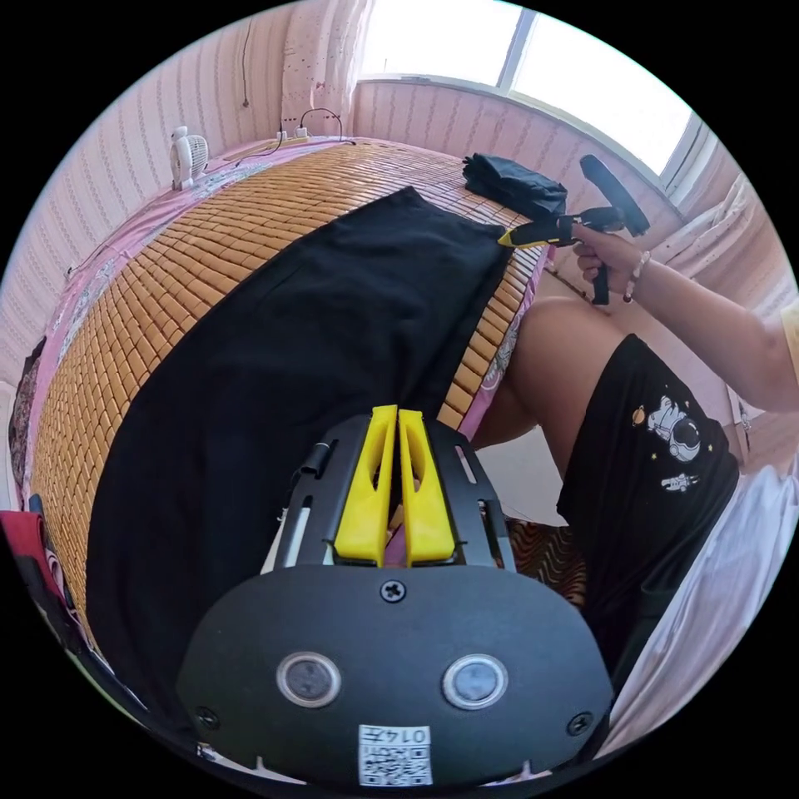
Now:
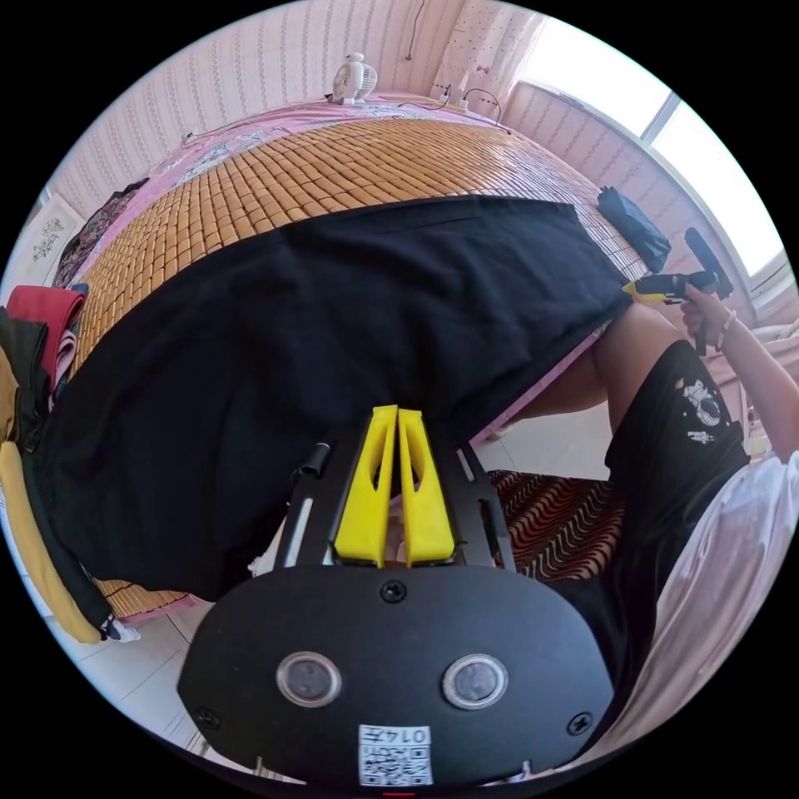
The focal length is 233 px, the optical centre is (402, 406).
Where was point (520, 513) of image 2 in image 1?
hidden
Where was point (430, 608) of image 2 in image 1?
on the gripper
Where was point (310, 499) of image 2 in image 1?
on the gripper
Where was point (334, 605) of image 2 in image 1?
on the gripper
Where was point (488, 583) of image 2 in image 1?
on the gripper
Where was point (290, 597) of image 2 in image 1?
on the gripper
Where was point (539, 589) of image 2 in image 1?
on the gripper
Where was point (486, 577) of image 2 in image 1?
on the gripper
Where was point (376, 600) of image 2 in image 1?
on the gripper
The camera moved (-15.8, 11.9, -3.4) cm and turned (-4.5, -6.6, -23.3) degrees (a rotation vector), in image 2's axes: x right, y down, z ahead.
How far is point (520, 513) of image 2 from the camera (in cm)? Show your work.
Same point in image 1: hidden, so can't triangulate
Estimated depth ≈ 37.3 cm
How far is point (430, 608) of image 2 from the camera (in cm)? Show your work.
Same point in image 1: it moves with the camera, so can't triangulate
Estimated depth ≈ 4.2 cm
